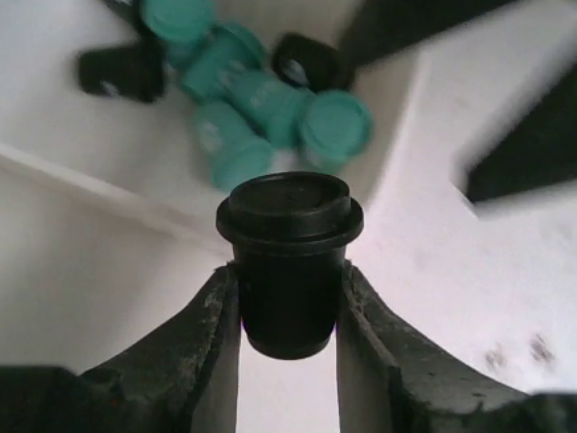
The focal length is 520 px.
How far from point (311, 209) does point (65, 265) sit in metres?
0.185

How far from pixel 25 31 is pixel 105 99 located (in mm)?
67

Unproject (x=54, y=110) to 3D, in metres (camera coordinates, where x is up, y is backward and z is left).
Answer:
(0.059, -0.284, 0.131)

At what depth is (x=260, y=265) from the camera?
0.403 feet

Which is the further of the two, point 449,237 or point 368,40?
point 449,237

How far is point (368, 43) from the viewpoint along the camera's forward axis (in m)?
0.168

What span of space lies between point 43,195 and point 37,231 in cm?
2.0

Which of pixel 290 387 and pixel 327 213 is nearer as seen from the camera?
pixel 327 213

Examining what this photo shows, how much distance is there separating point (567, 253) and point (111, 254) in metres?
0.246

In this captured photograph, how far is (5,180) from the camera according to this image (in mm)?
270

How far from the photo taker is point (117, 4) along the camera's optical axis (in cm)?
28.9

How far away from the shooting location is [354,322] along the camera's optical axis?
109 mm

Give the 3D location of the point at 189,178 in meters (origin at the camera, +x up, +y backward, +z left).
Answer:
(0.021, -0.280, 0.054)

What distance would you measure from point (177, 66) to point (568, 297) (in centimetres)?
24.8

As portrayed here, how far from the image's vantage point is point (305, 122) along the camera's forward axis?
25.6cm

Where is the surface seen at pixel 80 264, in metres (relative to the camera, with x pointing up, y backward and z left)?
(-0.024, -0.260, 0.107)

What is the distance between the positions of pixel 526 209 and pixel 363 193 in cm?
11.5

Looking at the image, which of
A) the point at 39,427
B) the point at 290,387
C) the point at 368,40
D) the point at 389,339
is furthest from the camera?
the point at 290,387

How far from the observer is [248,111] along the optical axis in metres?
0.275

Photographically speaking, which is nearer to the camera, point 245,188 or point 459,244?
point 245,188

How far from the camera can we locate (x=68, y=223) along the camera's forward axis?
266mm

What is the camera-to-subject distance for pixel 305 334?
133 millimetres

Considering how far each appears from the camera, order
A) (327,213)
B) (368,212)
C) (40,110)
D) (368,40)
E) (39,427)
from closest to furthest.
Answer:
(39,427) < (327,213) < (368,40) < (368,212) < (40,110)
